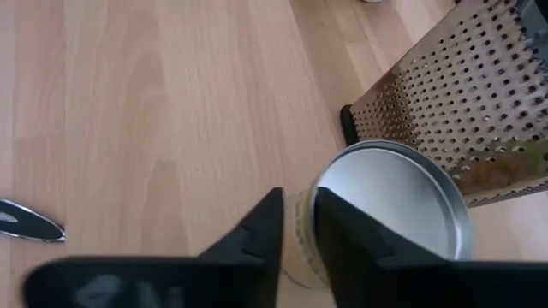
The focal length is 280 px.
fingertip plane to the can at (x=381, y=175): 0.3 in
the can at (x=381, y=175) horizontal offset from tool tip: Right by 1.3 in
